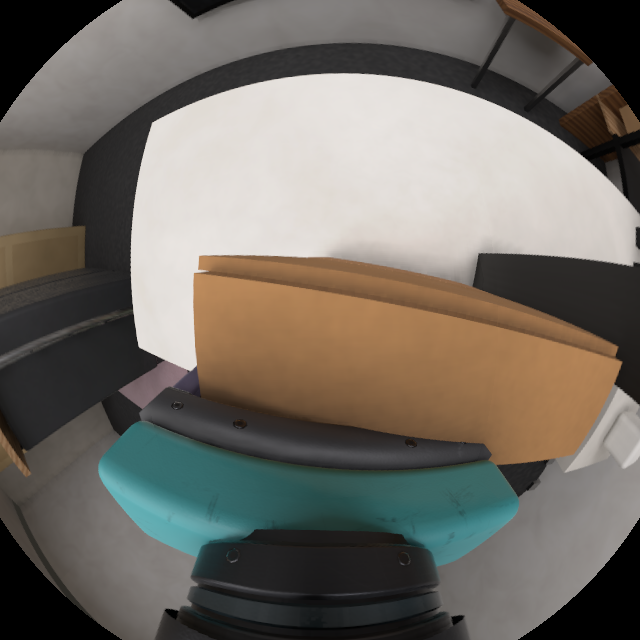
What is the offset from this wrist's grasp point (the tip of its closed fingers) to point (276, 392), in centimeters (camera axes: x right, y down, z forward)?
(-1.6, 0.0, -12.9)

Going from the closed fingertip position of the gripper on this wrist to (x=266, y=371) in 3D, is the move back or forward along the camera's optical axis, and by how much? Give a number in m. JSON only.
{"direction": "back", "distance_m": 0.131}

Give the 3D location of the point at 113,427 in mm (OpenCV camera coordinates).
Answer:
(-4137, 2154, 2820)

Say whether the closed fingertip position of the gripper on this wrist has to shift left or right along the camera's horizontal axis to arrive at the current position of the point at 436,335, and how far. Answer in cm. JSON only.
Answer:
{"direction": "right", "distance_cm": 3.4}

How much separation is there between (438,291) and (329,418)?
0.188ft

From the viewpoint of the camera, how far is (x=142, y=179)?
0.422 meters

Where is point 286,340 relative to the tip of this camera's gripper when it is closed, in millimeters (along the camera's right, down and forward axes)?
(-11, -19, -135)

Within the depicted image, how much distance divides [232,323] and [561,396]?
13.7 centimetres

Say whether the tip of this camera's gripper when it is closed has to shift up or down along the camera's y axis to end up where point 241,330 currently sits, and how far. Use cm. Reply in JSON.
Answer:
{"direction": "up", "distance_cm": 2.2}

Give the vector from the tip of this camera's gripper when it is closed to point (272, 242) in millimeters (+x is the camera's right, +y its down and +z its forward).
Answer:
(-88, -168, 189)

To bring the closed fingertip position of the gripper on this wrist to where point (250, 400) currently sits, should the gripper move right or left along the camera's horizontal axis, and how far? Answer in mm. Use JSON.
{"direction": "left", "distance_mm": 28}

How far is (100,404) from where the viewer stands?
8.601 feet

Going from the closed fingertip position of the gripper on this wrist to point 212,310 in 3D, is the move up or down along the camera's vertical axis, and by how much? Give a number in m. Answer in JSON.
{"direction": "up", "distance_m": 0.029}

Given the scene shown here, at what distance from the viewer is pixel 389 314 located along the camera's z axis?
0.204 ft

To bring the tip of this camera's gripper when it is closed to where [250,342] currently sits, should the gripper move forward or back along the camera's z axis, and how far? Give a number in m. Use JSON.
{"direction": "back", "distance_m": 0.132}

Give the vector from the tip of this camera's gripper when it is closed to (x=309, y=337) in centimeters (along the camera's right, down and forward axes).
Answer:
(-0.4, -2.0, -13.7)

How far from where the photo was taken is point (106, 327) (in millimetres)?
992

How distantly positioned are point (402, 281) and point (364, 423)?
51 mm

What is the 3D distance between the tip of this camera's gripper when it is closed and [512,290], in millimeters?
249

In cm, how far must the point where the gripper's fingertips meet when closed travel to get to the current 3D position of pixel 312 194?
28.7
